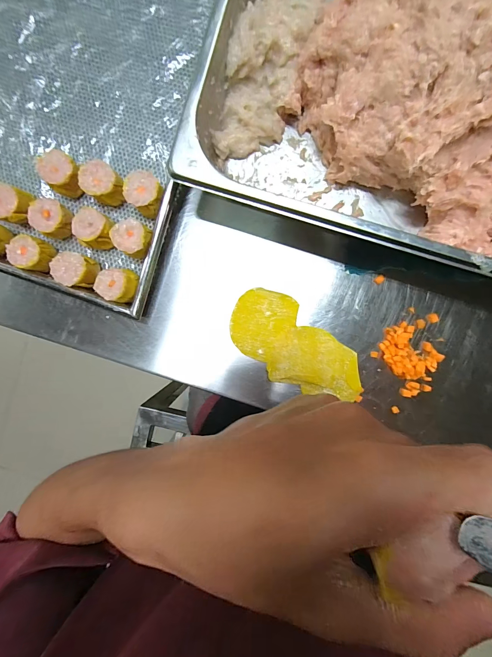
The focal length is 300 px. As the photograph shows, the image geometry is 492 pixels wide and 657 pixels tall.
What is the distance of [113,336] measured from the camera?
33.3cm

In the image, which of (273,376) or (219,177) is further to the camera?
(273,376)

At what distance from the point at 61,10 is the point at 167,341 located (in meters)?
0.37

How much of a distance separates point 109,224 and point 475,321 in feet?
1.30

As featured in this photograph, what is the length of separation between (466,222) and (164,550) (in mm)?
342

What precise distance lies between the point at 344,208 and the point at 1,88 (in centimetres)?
39.5

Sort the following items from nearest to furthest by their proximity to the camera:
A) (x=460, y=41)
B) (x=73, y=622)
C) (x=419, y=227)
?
(x=73, y=622), (x=460, y=41), (x=419, y=227)

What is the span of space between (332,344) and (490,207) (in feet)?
0.62

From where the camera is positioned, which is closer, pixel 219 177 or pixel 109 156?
pixel 219 177

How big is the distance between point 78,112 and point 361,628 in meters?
0.46

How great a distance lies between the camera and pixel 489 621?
0.10 metres

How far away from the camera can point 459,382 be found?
1.045ft

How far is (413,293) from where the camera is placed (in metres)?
0.32

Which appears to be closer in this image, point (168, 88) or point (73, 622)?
point (73, 622)

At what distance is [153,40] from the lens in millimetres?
312

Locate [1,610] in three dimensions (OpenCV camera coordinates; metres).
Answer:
(-0.159, 0.184, 0.192)

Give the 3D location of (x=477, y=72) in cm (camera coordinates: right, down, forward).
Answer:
(17.8, -19.7, 22.7)

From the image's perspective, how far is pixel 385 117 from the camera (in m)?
0.25

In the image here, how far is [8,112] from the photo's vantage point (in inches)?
12.80

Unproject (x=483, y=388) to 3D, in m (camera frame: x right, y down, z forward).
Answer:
(0.256, 0.065, 0.318)

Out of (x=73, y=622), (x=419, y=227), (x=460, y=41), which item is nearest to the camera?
(x=73, y=622)

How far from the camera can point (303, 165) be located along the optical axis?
31.2cm

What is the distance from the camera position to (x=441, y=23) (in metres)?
0.22
